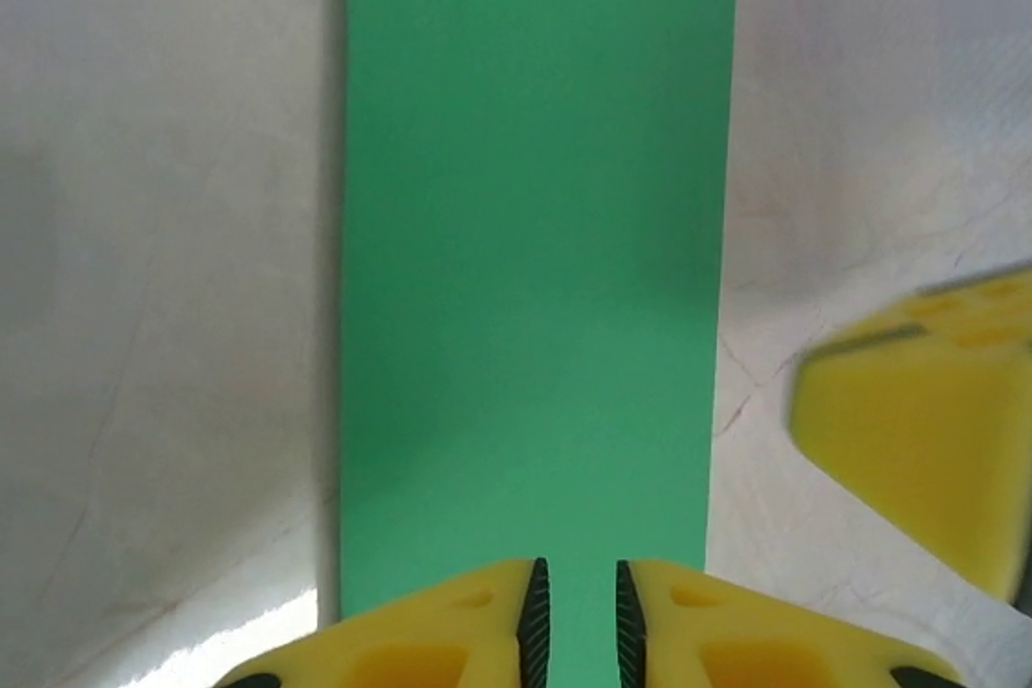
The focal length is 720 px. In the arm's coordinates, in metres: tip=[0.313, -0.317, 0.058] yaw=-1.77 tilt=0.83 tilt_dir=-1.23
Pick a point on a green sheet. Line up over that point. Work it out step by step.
Green sheet: pixel (539, 32)
Where the gripper would land: (423, 523)
Gap right in the image ~ 0.024 m
Gap up in the image ~ 0.084 m
Image right, in the arm's axes = (cos(yaw), sin(yaw)) = (cos(-1.77), sin(-1.77)) = (-0.198, -0.980)
Image up, in the arm's axes = (-sin(yaw), cos(yaw)) = (0.980, -0.198)
Move = gap right * image right + gap up * image up = 0.024 * (-0.198, -0.980) + 0.084 * (0.980, -0.198) = (0.078, -0.040) m
Target = tip + move = (0.313, -0.317) + (0.078, -0.040) = (0.391, -0.357) m
Distance to move = sqrt(0.078**2 + (-0.040)**2) = 0.088 m
Lined up before moving (within 0.02 m)? 0.088 >= 0.02, so no
